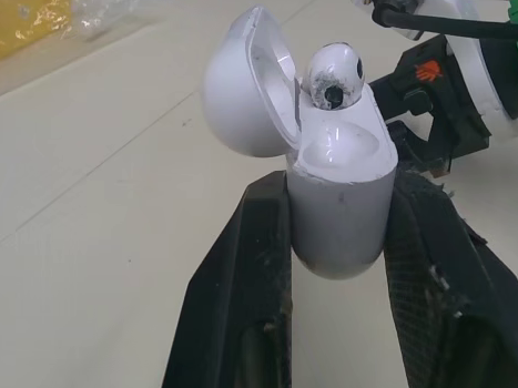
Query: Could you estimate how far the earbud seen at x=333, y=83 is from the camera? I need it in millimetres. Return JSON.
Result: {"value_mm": 85}
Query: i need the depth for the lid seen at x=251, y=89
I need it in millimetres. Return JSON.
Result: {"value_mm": 75}
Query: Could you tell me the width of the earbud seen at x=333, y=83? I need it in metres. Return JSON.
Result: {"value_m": 0.012}
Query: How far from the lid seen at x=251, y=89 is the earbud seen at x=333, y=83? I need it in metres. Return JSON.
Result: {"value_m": 0.018}
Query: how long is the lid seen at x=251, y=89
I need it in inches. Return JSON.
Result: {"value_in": 1.2}
